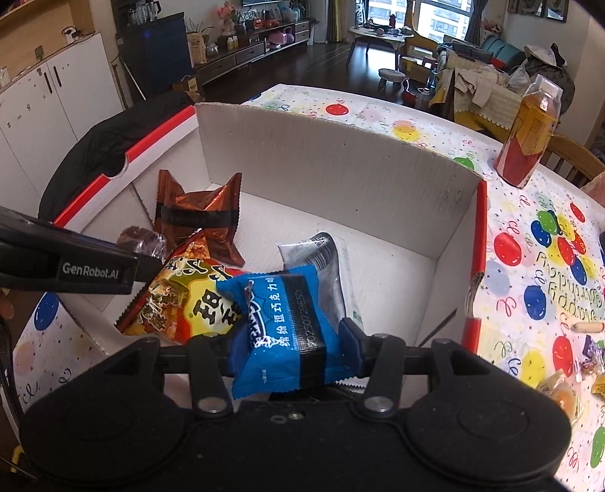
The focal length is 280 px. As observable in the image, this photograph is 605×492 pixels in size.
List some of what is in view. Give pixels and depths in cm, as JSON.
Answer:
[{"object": "yellow bag", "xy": [181, 298], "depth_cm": 16.3}, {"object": "blue pack", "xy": [280, 322], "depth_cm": 12.9}, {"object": "silver pack", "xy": [324, 261], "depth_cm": 20.6}]

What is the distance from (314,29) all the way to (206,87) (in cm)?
240.5

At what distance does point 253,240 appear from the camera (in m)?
0.273

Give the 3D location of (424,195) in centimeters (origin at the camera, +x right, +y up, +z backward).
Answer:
(10.4, 5.1, -21.1)

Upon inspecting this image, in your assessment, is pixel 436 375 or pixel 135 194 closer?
pixel 436 375

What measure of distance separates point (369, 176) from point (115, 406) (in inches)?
9.01

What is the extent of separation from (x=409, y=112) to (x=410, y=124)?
5.4cm

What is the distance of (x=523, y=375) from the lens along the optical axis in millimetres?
180

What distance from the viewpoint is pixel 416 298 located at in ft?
0.763

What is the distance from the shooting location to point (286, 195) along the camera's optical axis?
28.7 centimetres

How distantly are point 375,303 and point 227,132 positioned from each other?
0.214 m

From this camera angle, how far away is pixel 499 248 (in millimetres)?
266

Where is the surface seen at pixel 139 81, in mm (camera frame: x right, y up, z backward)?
(-1191, 1334, -1579)

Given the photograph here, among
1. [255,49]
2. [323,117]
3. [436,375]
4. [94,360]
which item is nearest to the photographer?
[436,375]

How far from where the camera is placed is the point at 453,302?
0.501 ft

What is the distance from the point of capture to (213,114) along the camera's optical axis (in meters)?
0.246

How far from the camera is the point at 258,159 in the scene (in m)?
0.267

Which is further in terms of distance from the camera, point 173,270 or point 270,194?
point 270,194
